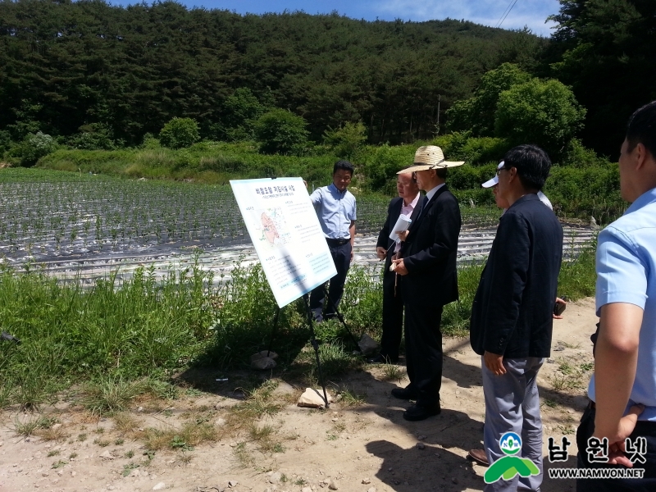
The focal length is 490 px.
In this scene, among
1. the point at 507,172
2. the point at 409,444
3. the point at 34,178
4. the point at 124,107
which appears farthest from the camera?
the point at 124,107

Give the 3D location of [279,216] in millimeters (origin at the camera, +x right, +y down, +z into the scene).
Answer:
(-359, -220, 3596)

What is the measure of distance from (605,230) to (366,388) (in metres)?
2.71

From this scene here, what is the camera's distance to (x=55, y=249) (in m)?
9.22

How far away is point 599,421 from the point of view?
126cm

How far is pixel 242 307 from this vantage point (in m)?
4.50

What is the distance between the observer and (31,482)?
2566 mm

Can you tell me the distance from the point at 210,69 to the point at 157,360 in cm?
6061

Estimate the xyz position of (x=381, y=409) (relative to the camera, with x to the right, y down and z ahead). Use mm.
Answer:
(366, 1115, 3334)

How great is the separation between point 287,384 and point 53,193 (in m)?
17.1

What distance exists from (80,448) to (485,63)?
52.7 metres

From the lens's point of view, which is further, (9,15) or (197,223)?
(9,15)

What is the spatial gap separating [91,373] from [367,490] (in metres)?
2.31

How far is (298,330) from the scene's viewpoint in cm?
453

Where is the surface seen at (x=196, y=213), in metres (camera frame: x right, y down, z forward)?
(-3.73, -0.92, 13.88)

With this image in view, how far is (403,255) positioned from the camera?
3400 millimetres

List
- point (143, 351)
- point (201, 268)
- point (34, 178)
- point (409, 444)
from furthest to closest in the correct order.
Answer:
point (34, 178) > point (201, 268) > point (143, 351) > point (409, 444)

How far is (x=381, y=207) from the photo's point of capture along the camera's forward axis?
50.6ft

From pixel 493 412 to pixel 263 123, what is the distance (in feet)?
120

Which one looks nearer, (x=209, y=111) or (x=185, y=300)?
(x=185, y=300)

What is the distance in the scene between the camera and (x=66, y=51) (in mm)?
52594

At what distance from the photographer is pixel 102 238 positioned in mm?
10250
